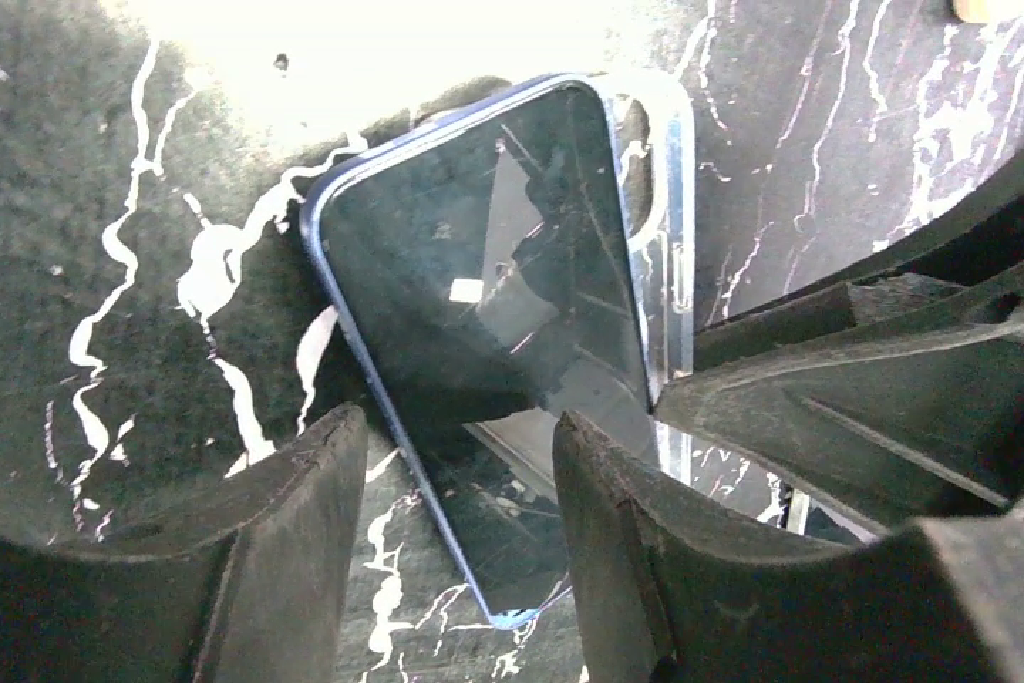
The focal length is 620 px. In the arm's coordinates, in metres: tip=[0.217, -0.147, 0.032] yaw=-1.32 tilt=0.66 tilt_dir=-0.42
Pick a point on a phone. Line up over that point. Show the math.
Phone: pixel (467, 231)
Where the gripper would land: (452, 415)
Gap right in the picture ≈ 0.002 m
Gap up in the picture ≈ 0.046 m
Picture right, in the arm's axes = (cos(yaw), sin(yaw)) = (cos(-1.32), sin(-1.32)) = (0.248, -0.969)
Picture up, in the arm's axes = (-sin(yaw), cos(yaw)) = (0.969, 0.248)
Move = gap right × picture right + gap up × picture up = 0.002 × (0.248, -0.969) + 0.046 × (0.969, 0.248) = (0.045, 0.009) m
Goal = tip + move = (0.217, -0.147) + (0.045, 0.009) = (0.262, -0.138) m
Length of the move = √(0.045² + 0.009²) = 0.046 m
Already lined up (within 0.02 m)? 0.046 ≥ 0.02, so no
